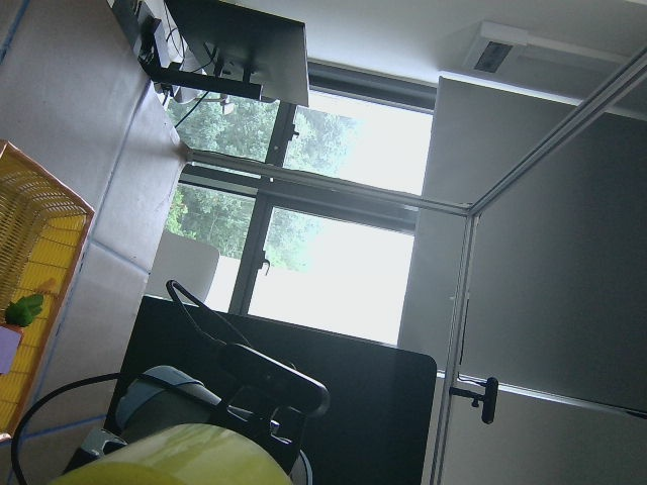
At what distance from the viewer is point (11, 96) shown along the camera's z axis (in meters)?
0.678

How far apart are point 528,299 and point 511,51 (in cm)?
139.0

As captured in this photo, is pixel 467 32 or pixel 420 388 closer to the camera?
pixel 420 388

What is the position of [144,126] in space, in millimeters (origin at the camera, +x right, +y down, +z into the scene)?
(-437, -288, 1141)

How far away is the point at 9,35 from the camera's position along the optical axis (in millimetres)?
648

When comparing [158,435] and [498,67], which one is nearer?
[158,435]

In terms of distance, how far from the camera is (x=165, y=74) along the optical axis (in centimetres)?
125.1

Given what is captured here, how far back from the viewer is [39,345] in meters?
0.781

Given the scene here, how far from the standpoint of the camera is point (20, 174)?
2.198 feet

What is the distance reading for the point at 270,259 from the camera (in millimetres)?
2962

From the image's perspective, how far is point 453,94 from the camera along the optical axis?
9.604 ft

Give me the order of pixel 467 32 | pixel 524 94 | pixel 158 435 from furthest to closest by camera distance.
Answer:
pixel 524 94 → pixel 467 32 → pixel 158 435

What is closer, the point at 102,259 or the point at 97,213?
the point at 97,213

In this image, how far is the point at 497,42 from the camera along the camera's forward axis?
253.3 cm

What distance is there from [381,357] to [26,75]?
6.462ft

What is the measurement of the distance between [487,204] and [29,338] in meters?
1.179

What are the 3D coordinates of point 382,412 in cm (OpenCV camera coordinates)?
(28.2, 80.6, 226.2)

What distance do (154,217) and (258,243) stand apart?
5.314 feet

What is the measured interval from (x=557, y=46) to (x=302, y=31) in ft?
6.667

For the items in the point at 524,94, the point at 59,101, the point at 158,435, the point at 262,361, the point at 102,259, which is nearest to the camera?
the point at 158,435

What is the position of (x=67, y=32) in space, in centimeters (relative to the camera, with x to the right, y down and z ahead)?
(-42.4, -35.1, 77.3)

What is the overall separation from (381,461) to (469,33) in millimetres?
2259

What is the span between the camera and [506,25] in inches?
96.59
